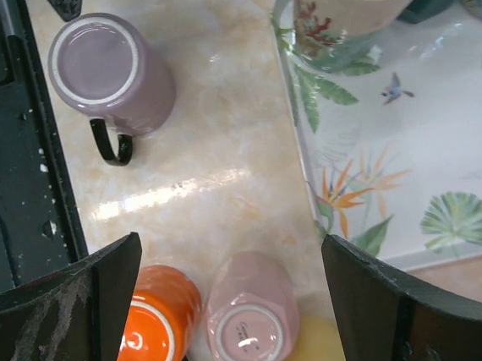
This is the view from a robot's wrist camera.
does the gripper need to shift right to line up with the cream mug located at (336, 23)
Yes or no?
Yes
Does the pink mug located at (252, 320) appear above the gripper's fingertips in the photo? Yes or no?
No
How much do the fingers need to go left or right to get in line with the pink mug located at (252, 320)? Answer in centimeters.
Right: 1.2 centimeters
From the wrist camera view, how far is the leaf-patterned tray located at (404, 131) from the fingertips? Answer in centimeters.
26.3 centimeters
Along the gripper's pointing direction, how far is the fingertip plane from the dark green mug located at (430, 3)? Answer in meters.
0.235 meters
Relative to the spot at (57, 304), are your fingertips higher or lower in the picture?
Higher
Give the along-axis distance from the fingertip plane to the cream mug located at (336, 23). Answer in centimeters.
16.2 centimeters
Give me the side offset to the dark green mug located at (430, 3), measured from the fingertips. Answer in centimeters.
Right: 17.3 centimeters
